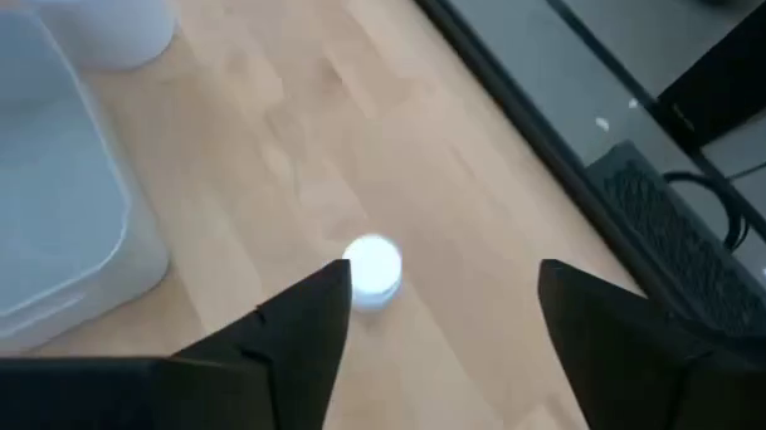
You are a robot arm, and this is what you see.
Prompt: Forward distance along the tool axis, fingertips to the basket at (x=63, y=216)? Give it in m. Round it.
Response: 0.17 metres or so.

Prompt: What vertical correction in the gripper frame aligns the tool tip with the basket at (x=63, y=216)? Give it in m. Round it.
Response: The gripper should go 0.05 metres down.

